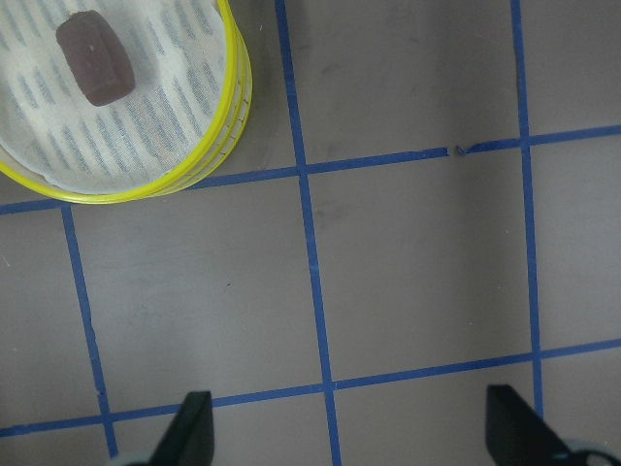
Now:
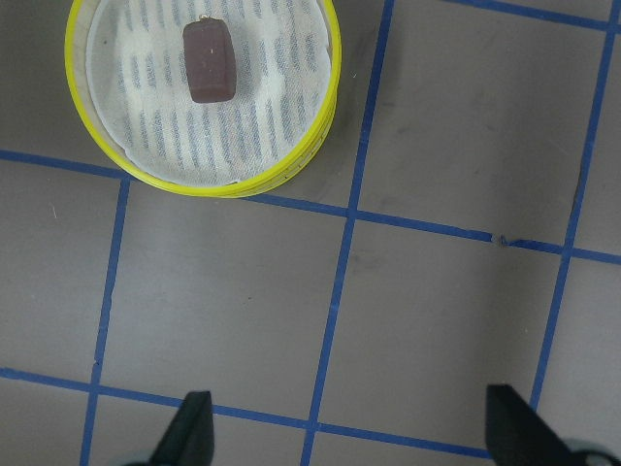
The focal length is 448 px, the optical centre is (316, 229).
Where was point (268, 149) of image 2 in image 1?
[190, 129]
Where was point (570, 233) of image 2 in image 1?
[522, 123]
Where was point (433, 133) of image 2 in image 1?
[358, 63]
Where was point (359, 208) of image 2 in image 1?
[308, 162]
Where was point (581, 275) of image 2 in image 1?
[545, 160]
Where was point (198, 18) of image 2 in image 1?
[69, 16]
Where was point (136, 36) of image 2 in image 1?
[15, 54]
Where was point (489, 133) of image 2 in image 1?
[414, 46]
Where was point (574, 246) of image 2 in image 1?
[531, 134]
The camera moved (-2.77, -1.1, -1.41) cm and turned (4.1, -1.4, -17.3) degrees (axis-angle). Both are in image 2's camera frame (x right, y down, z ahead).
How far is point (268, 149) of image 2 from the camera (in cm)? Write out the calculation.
Same point in image 1: (190, 129)
Lens distortion: small
With the camera's turn undone = (190, 129) rotated by (-4.1, 1.4, 17.3) degrees = (233, 132)
Disparity in x = 233 - 268 = -35 px
Pixels from centre = 233 - 316 = -83 px
Depth = (focal length · move right - pixels from centre · move ahead) / disparity = (448 · (-2.77) - (-83) · (-1.41)) / (-35) = (-1240.96 - 117.03) / (-35) = -1357.99 / (-35) = 38.8 cm
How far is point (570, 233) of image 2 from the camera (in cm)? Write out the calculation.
Same point in image 1: (522, 123)
Lens distortion: small
With the camera's turn undone = (522, 123) rotated by (-4.1, 1.4, 17.3) degrees = (551, 222)
Disparity in x = 551 - 570 = -19 px
Pixels from centre = 551 - 316 = 235 px
Depth = (focal length · move right - pixels from centre · move ahead) / disparity = (448 · (-2.77) - 235 · (-1.41)) / (-19) = (-1240.96 - (-331.35)) / (-19) = -909.61 / (-19) = 47.9 cm
